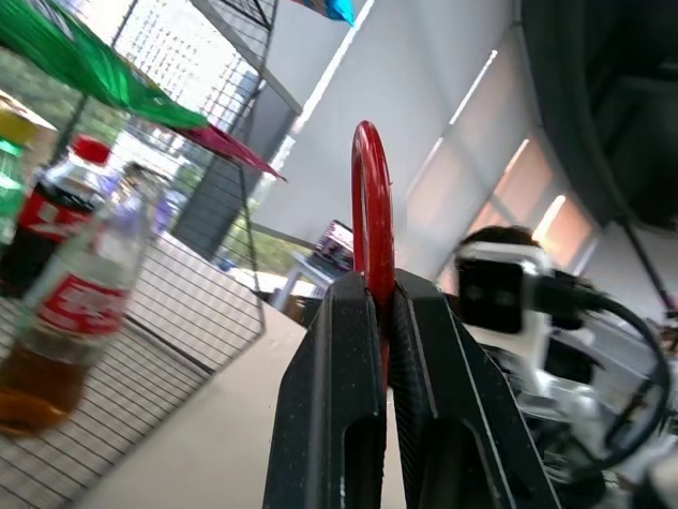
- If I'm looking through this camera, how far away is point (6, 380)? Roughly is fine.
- ~26cm
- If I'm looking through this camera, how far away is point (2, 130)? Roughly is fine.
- ~27cm
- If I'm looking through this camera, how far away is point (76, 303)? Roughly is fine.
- ~25cm
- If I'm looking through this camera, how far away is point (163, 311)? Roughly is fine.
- ~51cm
